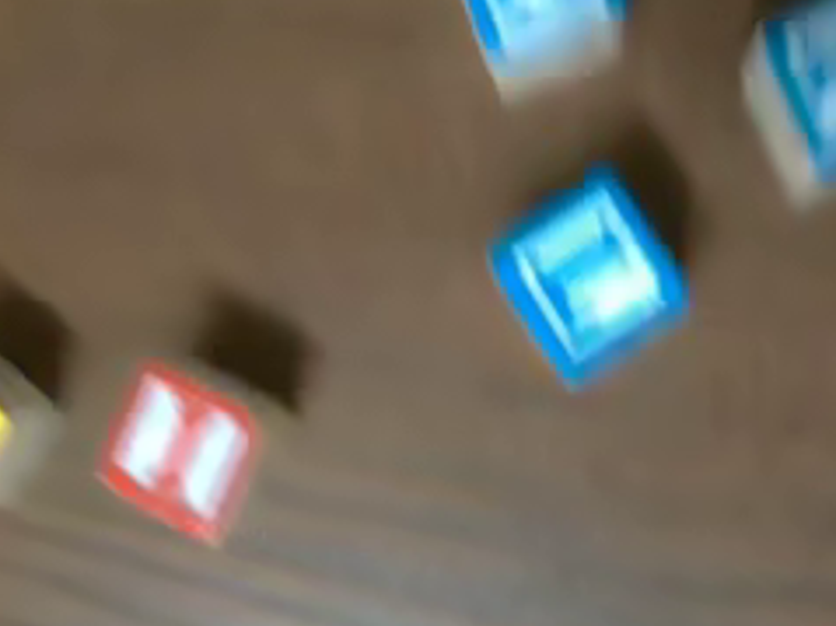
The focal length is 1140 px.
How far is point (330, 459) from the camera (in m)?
0.28
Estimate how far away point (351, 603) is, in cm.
28.0
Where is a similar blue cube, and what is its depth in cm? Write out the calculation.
Location: (582, 260)
Endpoints: (542, 212), (639, 349)
Apparent size = sqrt((639 - 542)^2 + (349 - 212)^2) = 168 px
Physical size: about 3.4 cm
Depth = focal length * physical size / apparent size = 1140 * 3.4 / 168 = 23.1 cm
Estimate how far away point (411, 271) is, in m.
0.27
